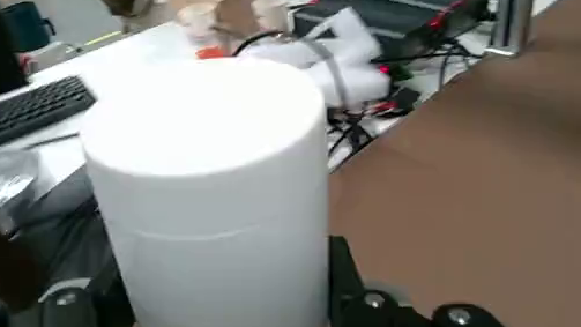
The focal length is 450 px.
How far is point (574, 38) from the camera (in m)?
0.712
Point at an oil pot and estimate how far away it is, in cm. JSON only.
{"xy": [207, 205], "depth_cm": 8.3}
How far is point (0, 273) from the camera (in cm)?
35.9
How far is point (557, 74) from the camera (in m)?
0.632
